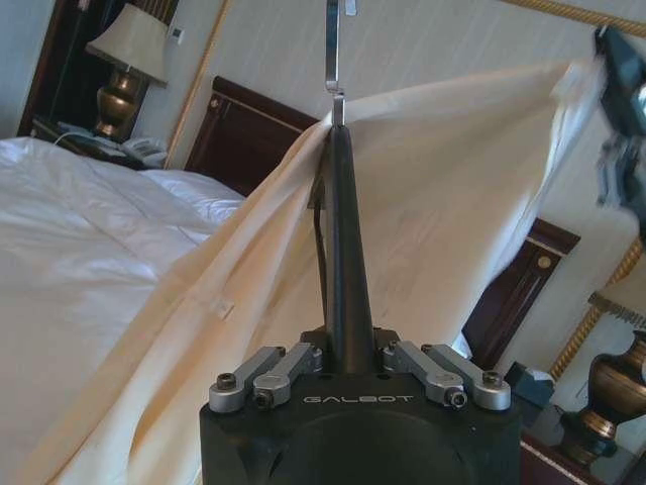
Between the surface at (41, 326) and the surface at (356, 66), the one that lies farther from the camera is the surface at (356, 66).
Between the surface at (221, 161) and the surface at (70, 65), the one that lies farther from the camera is the surface at (70, 65).
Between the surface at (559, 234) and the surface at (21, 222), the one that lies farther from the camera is the surface at (559, 234).
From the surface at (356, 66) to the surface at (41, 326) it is 176 cm.
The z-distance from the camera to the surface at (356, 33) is 193 cm.
